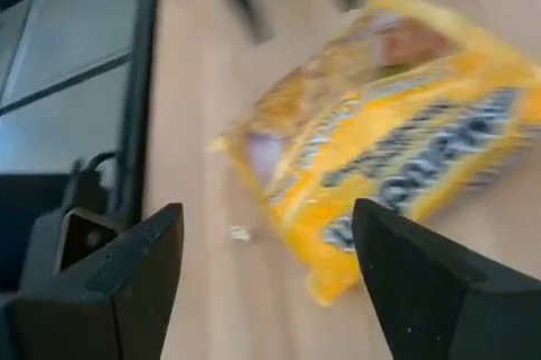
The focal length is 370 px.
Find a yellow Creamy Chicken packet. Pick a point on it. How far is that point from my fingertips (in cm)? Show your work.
Where the fingertips would meet: at (266, 219), depth ~ 10.9 cm
Yellow Creamy Chicken packet: at (433, 101), depth ~ 16.8 cm
Ahead = object depth - fingertip depth = 16.8 - 10.9 = 5.9 cm
Right of the fingertips ~ 8.3 cm
Down from the fingertips ~ -4.4 cm
Distance = sqrt(ahead**2 + right**2 + down**2) = sqrt(5.9**2 + 8.3**2 + (-4.4)**2) = 11.1 cm
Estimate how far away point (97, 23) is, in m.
1.985
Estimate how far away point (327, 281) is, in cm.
16.5
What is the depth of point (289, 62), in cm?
25.8
